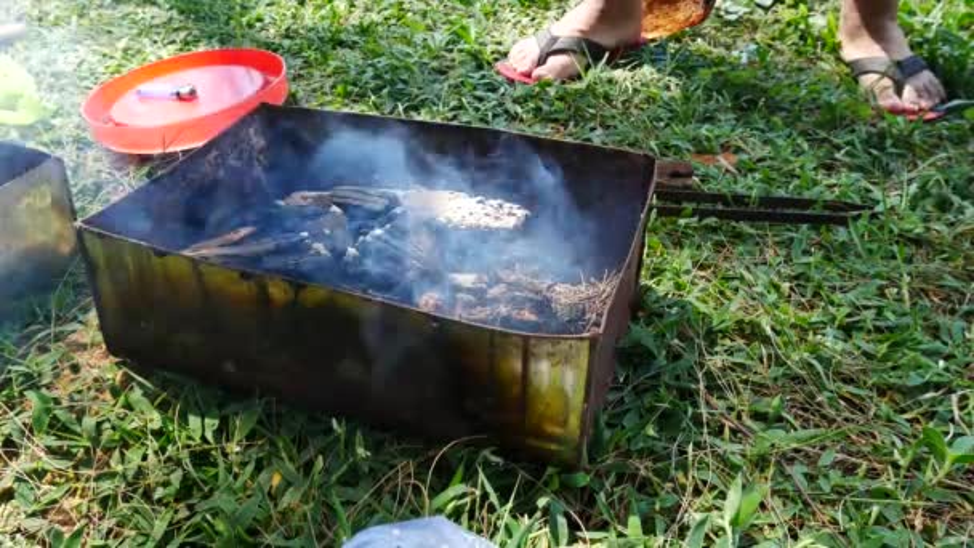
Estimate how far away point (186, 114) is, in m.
1.317
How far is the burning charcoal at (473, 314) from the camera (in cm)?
93.4
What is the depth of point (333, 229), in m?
1.010
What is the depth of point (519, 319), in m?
0.928
